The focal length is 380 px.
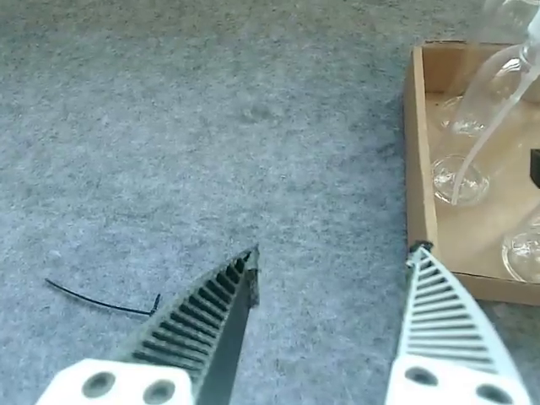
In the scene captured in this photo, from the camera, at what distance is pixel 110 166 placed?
0.272 m

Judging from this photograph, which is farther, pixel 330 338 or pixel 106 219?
pixel 106 219

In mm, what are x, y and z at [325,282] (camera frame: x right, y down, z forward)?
(32, 46, 219)

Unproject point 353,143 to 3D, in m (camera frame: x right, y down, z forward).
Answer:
(0.057, -0.040, 0.263)

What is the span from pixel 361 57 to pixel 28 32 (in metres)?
0.304

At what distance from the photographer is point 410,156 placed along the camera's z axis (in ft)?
0.762

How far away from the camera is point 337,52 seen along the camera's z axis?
0.306m

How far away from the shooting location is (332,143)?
0.265 m

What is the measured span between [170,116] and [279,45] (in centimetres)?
10.9

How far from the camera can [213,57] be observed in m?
0.315

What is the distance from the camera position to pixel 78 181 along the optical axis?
0.878 feet

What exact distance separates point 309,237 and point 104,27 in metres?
0.274

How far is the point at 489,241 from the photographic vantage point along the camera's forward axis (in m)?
0.221

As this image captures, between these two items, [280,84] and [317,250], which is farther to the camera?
[280,84]

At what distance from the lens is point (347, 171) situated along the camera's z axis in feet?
0.829

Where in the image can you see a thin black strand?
[102,304]

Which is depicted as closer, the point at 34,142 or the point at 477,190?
the point at 477,190

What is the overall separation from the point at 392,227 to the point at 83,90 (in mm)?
261

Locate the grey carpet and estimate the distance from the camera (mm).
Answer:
(212,126), 281 mm
